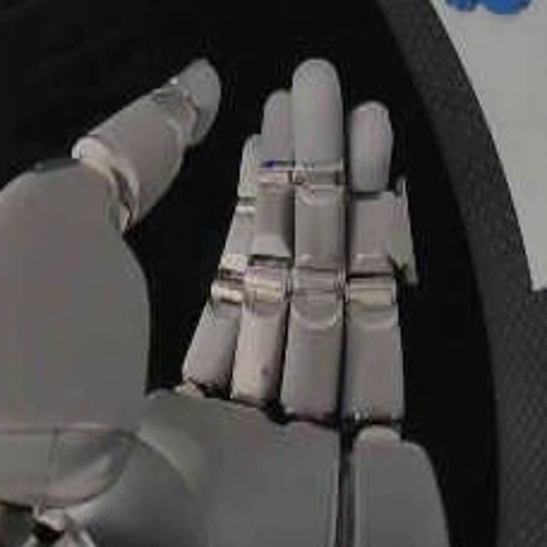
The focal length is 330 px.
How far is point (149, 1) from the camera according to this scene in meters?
0.72

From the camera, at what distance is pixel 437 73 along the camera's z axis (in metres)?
0.25

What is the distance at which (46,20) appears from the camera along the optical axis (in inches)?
28.40

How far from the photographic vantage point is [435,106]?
272mm

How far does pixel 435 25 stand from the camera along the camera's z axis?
23.2cm

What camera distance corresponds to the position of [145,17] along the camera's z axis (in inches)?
28.00
